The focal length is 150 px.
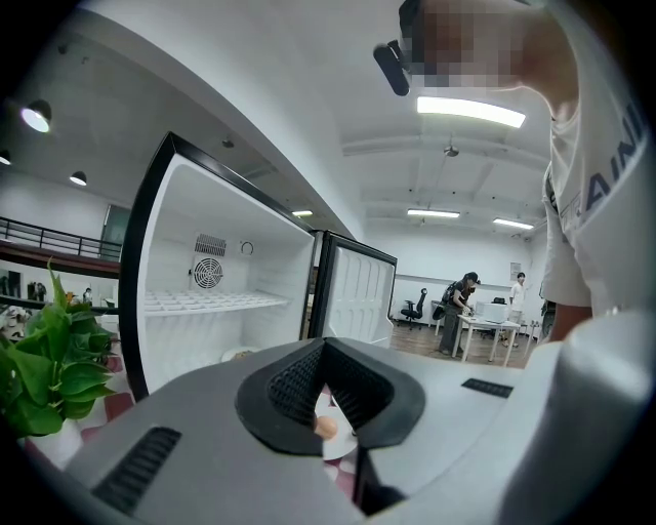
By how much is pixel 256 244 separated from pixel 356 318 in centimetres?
42.6

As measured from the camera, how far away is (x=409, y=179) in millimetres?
2836

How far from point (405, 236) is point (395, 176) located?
6.026 feet

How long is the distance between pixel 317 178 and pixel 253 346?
189.9 centimetres

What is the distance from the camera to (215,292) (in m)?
0.350

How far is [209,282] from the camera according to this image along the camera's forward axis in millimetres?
348

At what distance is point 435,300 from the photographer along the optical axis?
3622 mm

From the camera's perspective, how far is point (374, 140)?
2.100 meters

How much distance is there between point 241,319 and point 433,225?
4949 mm

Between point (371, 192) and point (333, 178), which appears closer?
point (333, 178)

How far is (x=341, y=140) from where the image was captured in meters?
2.274

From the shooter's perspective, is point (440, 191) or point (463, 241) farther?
point (463, 241)

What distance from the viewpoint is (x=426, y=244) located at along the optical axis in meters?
3.868

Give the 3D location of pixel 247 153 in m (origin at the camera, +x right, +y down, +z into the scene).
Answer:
(-1.377, -1.954, 2.252)

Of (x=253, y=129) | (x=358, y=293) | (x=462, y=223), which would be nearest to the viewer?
(x=358, y=293)

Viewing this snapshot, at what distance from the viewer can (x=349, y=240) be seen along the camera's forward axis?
1.548 feet

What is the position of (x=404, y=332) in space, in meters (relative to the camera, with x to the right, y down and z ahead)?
(1.885, 1.665, 3.266)
